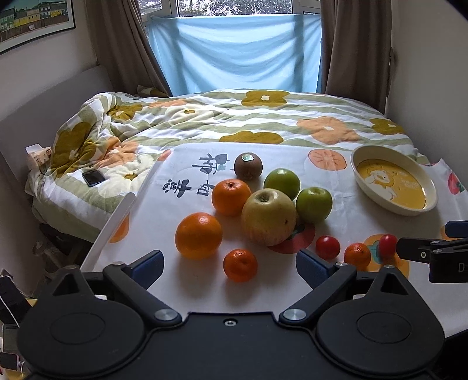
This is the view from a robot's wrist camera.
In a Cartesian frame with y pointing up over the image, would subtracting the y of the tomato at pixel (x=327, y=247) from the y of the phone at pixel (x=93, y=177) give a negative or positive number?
positive
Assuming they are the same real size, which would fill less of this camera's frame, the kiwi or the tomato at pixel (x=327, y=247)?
the kiwi
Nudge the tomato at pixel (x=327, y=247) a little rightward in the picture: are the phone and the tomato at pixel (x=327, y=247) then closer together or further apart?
further apart
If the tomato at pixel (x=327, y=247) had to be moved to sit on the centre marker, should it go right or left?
left
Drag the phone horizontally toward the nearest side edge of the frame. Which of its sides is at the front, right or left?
left
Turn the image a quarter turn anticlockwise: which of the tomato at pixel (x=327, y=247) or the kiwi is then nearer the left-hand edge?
the kiwi
